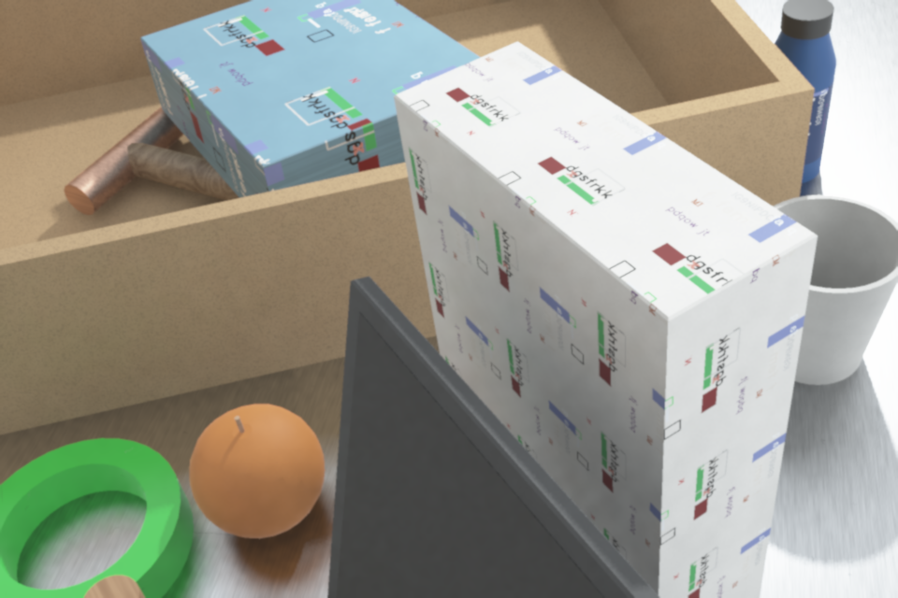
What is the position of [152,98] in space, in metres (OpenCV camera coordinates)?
(-0.248, -0.168, 0.873)

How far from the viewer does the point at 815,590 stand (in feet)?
1.58

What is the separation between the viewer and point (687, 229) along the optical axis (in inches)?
12.95

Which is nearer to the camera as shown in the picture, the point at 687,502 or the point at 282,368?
the point at 687,502

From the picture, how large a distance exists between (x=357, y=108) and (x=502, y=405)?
0.871 ft

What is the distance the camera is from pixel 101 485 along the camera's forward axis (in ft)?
1.88

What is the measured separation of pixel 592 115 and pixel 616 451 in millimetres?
122

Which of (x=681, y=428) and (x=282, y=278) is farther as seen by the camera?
(x=282, y=278)

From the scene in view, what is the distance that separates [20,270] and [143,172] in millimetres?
232

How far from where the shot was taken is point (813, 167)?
69.2cm

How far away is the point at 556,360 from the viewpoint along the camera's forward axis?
386 mm

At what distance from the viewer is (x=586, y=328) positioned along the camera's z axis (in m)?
0.35

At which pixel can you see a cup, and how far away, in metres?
(843,263), 0.577 metres

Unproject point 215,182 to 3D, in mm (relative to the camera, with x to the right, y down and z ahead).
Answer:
(-163, -81, 730)

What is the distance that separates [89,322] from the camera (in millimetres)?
574

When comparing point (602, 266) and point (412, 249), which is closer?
point (602, 266)

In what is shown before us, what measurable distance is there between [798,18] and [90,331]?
0.45 m

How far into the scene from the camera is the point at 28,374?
1.934 feet
